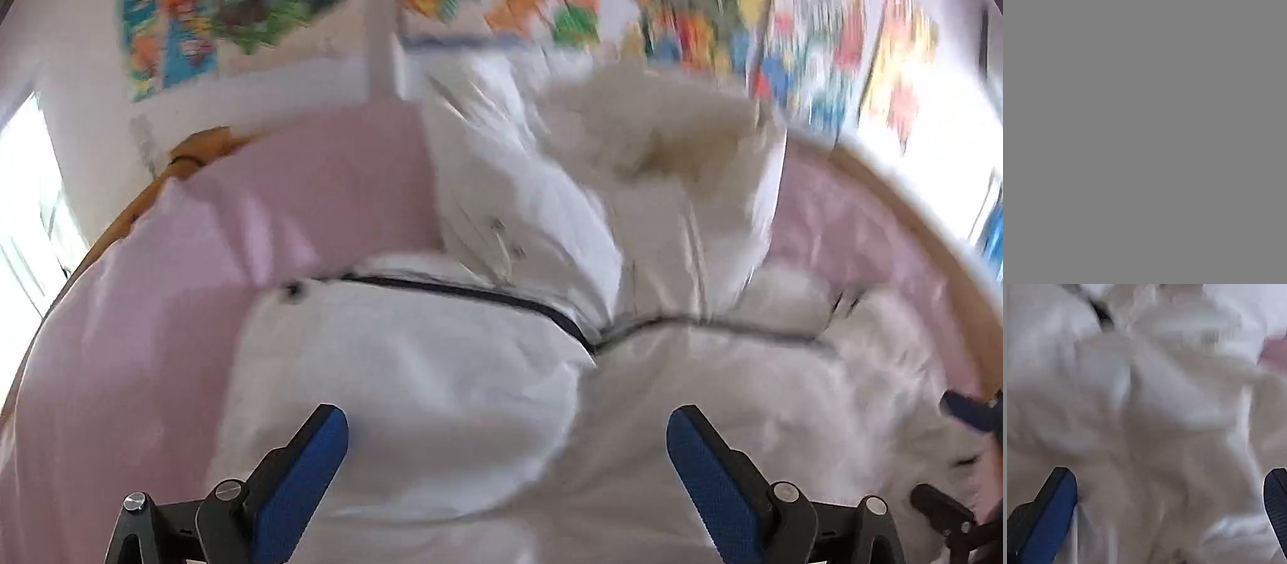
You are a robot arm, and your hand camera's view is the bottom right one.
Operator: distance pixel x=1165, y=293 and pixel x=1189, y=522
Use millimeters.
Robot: About 216 mm.
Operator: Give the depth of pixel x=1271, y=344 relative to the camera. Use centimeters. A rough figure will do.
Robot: Somewhere near 35 cm.
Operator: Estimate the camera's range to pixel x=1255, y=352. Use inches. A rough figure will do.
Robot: Estimated at 12 in.
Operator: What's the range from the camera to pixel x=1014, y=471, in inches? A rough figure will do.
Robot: Maybe 5 in.
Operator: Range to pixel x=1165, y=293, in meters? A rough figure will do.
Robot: Approximately 0.27 m.
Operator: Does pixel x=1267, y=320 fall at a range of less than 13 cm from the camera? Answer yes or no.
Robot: no
